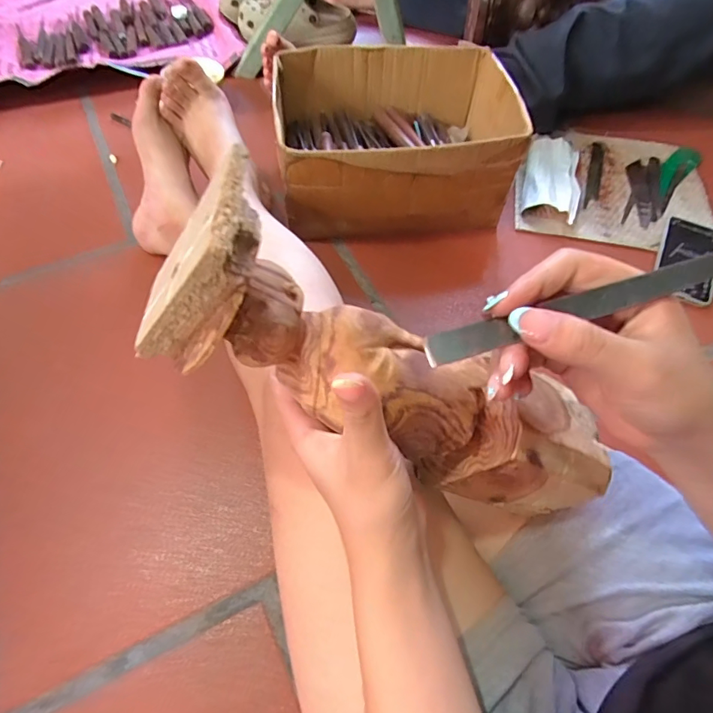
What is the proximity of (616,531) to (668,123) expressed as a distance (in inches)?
36.45

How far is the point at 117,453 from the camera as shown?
0.515m

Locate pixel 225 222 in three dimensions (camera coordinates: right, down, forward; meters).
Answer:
(-0.051, -0.052, 0.177)

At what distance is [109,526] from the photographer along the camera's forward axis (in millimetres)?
475

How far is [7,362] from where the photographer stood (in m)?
0.565

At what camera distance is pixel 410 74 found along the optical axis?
0.736 meters

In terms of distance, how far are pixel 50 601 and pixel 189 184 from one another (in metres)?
0.510

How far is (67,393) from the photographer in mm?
554

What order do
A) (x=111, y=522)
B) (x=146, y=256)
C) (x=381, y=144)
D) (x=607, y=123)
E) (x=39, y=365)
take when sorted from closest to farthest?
(x=111, y=522) < (x=39, y=365) < (x=146, y=256) < (x=381, y=144) < (x=607, y=123)

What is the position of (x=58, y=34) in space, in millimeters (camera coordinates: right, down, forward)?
(-648, -700, 997)

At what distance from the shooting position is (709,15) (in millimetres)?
758

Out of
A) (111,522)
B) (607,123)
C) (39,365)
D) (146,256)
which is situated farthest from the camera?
(607,123)

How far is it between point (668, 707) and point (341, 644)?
182 millimetres

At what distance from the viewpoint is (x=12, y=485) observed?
0.495 meters

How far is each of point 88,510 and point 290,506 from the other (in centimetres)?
31.0

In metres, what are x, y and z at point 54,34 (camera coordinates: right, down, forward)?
(-0.655, -0.699, 0.996)

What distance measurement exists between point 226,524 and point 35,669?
197mm

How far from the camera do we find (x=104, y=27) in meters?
0.997

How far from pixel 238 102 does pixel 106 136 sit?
0.243 m

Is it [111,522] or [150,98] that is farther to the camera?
[150,98]

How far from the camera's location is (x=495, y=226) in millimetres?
701

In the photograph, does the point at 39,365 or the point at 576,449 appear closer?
the point at 576,449
